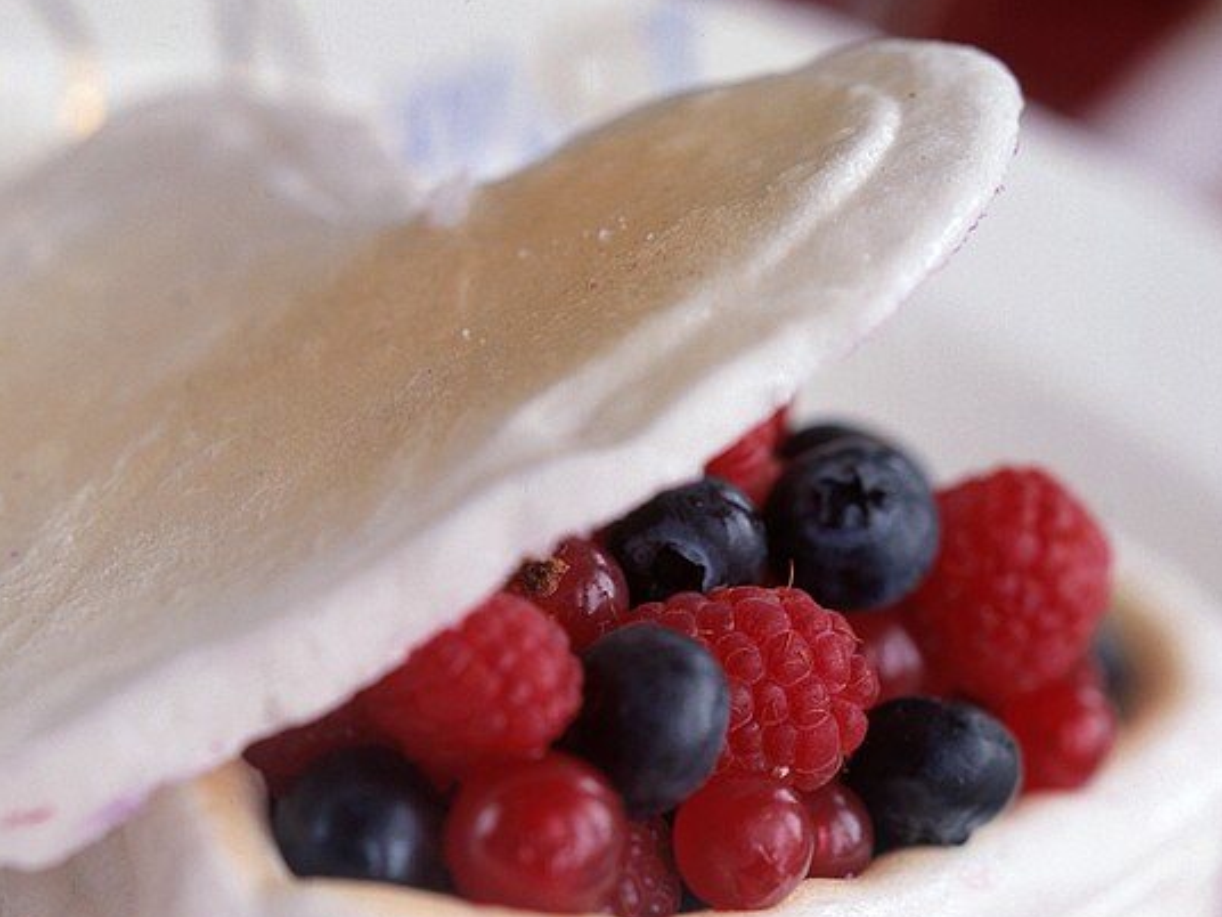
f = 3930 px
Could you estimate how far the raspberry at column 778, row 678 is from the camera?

302 mm.

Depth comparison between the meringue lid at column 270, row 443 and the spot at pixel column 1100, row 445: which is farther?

The spot at pixel column 1100, row 445.

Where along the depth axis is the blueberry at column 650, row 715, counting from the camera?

289 mm.

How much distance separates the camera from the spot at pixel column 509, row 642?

285 mm.

